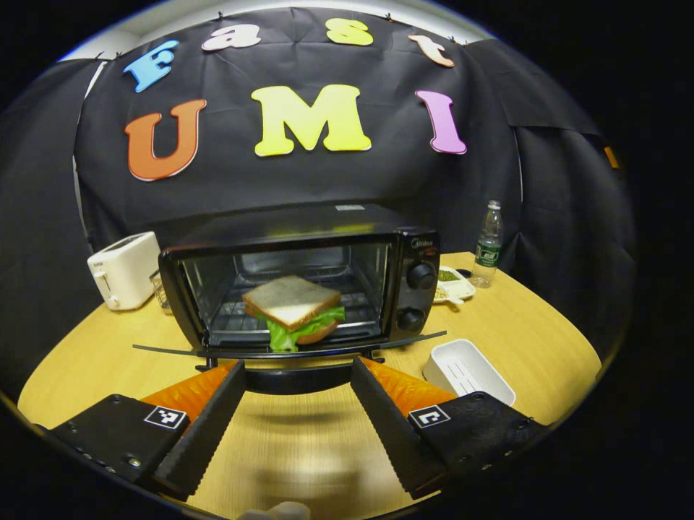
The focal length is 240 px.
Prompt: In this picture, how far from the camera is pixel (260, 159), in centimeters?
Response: That's 52.6 centimeters.

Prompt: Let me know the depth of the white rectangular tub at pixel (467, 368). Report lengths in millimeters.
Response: Roughly 246 millimeters from the viewpoint.

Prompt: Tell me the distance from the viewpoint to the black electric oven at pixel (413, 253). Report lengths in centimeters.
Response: Looks like 24.0 centimeters.

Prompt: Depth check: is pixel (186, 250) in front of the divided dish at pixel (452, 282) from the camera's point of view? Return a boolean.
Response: true

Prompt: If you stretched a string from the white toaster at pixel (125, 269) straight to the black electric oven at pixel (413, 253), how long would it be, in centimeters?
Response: Around 52.0 centimeters.

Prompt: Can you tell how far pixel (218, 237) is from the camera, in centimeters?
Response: 23.0 centimeters.

